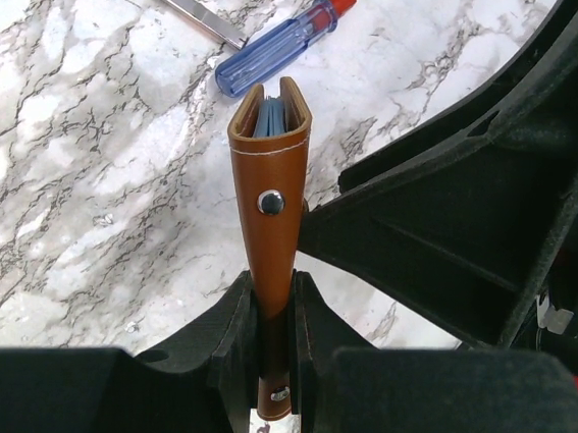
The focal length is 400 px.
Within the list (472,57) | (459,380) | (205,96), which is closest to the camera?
(459,380)

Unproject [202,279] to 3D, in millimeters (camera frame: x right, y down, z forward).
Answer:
(-58, 42, 266)

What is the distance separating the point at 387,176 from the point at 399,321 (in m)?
0.235

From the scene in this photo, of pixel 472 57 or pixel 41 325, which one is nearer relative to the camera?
pixel 41 325

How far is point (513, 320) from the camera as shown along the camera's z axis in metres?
0.112

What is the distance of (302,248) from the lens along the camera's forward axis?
0.153 m

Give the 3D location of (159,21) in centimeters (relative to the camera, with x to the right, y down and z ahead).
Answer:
(-8.1, -12.2, 25.4)

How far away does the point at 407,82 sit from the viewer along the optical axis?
327 mm

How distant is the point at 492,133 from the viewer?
97 mm

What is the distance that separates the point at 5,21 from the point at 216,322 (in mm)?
231

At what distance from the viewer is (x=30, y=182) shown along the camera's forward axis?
0.228 meters

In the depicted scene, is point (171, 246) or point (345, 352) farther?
point (171, 246)

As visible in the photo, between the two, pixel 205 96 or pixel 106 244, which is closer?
pixel 106 244

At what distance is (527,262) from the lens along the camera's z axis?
0.364 feet

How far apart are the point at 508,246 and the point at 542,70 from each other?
0.161 feet

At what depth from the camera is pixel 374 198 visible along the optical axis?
129 mm

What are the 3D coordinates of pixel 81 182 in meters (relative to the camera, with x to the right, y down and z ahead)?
(-0.123, -0.020, 0.238)

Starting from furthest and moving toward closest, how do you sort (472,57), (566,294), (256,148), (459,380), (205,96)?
(472,57) → (205,96) → (566,294) → (256,148) → (459,380)

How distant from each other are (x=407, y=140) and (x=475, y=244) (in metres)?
0.064

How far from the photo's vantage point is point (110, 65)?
244 mm

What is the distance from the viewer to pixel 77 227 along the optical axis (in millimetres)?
238

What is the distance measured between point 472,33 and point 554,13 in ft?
0.839

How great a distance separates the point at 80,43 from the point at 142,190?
3.60 inches
